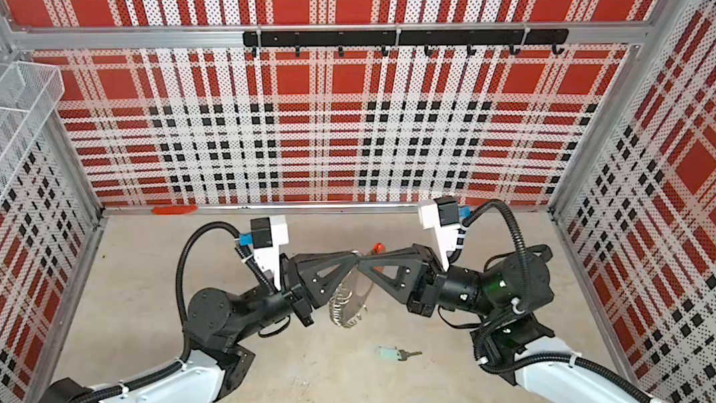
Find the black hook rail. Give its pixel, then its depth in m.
(558, 39), 0.909 m
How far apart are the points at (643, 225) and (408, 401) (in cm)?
58.3
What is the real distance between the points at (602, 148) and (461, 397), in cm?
64.9
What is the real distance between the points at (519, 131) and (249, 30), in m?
0.645
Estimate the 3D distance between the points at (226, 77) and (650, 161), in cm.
86.1
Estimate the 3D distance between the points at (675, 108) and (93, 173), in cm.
124.1
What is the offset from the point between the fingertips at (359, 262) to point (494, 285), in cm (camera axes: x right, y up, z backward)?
15.8, -2.7, 5.9
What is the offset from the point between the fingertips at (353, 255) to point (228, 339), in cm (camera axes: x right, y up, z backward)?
-16.6, -11.0, 2.2
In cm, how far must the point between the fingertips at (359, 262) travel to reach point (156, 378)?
29.1
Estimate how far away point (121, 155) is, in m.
1.171
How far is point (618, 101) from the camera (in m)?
1.014
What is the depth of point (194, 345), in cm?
64.0
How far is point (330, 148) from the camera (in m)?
1.179
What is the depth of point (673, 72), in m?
0.896
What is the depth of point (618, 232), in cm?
105.1
